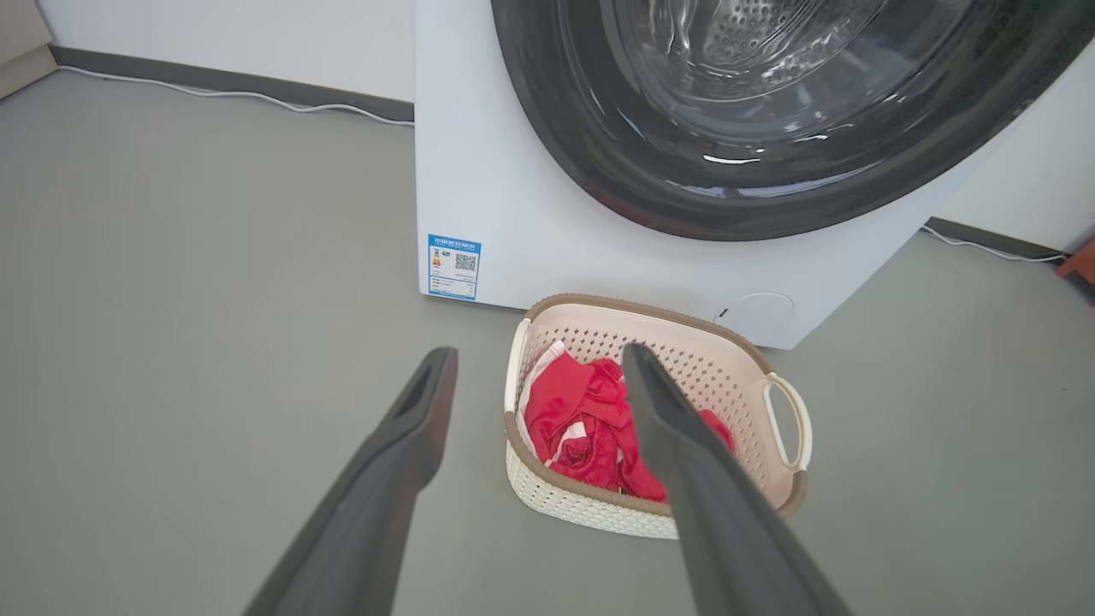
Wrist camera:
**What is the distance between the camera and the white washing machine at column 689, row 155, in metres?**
0.41 metres

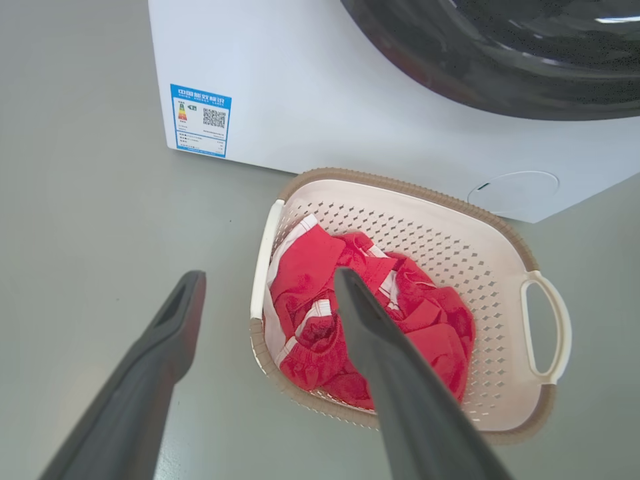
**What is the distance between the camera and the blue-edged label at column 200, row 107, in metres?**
0.36 metres

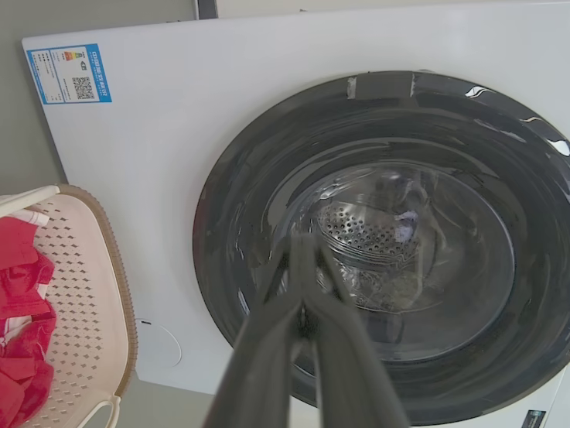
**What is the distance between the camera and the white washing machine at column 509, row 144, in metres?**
0.38 metres

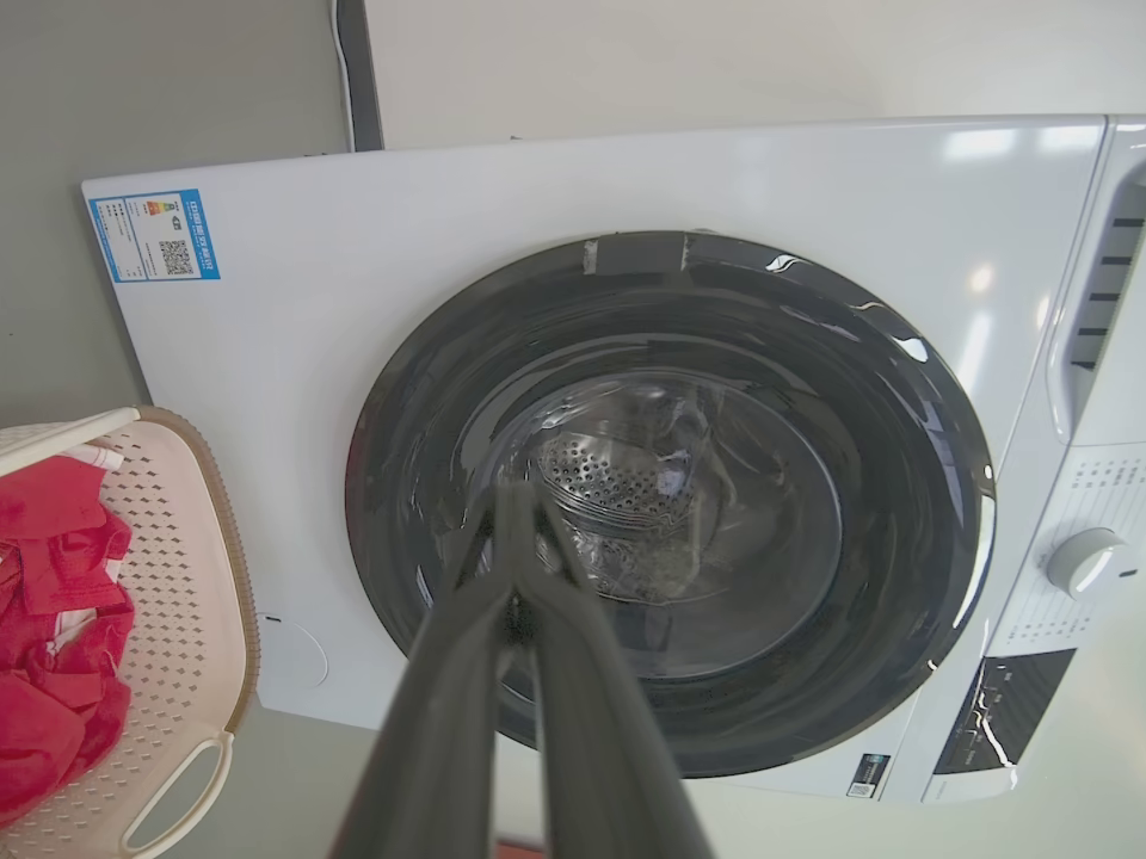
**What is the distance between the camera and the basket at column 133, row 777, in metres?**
0.42 metres

